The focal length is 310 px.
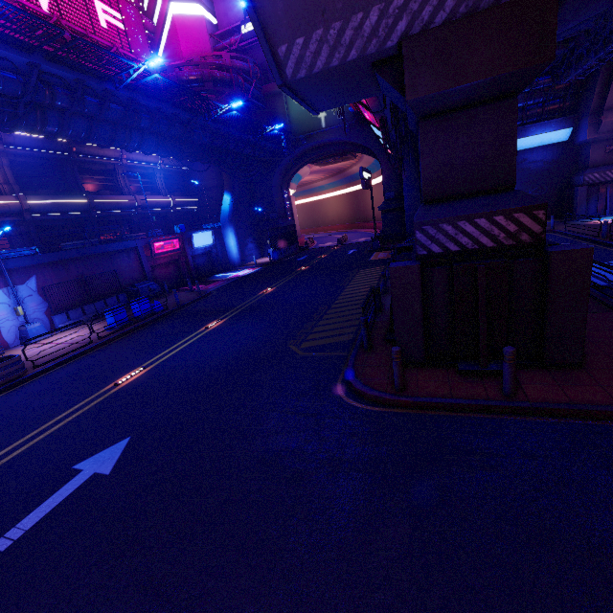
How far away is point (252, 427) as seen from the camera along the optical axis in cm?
708

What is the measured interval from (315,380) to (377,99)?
38.7 feet

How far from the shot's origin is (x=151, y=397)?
9281 millimetres

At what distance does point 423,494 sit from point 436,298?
14.5 ft

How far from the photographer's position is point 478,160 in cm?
705

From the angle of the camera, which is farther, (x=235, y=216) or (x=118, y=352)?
(x=235, y=216)

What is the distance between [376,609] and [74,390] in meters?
11.4

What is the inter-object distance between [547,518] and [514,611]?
1384mm

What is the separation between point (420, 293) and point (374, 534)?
510 centimetres

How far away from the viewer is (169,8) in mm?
33812

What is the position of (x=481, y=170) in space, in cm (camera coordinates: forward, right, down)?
(710, 405, -314)

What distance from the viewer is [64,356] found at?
13.8 metres

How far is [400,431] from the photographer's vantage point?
618 centimetres

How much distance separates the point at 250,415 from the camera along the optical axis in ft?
24.8

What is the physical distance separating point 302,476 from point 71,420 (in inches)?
291

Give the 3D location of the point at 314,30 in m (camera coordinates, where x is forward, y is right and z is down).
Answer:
(6.52, 0.17, -5.87)

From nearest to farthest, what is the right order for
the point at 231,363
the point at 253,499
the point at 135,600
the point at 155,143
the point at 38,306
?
the point at 135,600 < the point at 253,499 < the point at 231,363 < the point at 38,306 < the point at 155,143

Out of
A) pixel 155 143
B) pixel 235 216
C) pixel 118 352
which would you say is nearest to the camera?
pixel 118 352

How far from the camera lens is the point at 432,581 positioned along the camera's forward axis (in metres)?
3.70

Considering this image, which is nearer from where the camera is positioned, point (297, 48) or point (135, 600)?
point (135, 600)

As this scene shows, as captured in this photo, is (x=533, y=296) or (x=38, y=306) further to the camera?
(x=38, y=306)

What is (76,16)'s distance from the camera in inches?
1003

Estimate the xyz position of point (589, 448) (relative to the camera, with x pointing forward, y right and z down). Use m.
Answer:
(5.09, 4.70, 2.36)
